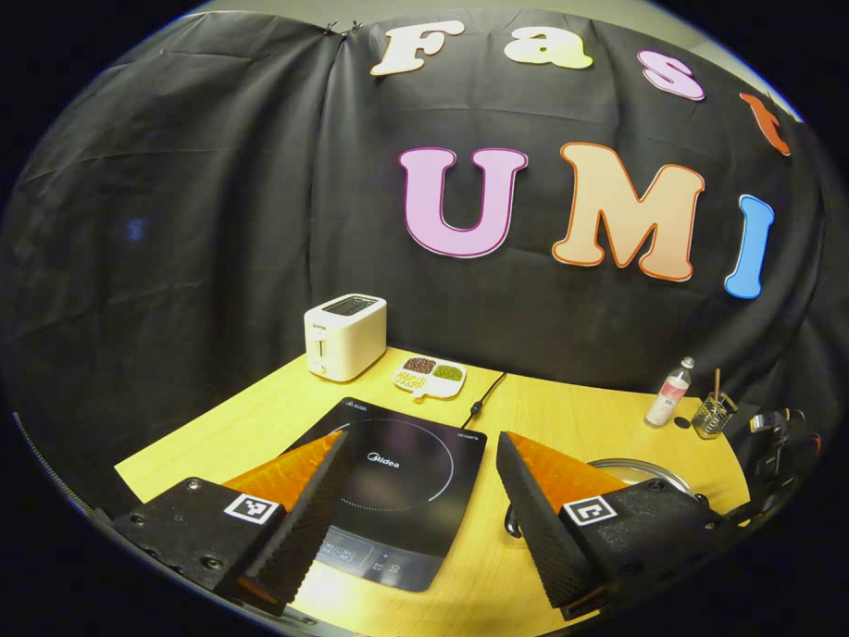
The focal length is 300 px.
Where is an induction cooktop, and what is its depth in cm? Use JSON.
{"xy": [407, 494], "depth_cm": 30.3}
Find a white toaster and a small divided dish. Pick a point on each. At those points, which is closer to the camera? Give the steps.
White toaster: pixel (345, 320), depth ≈ 56.6 cm
Small divided dish: pixel (428, 376), depth ≈ 64.9 cm
Compare the depths: 56.6 < 64.9
Closer to the camera: white toaster
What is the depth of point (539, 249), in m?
0.585
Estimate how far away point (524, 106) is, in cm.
48.8
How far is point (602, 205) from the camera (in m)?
0.499
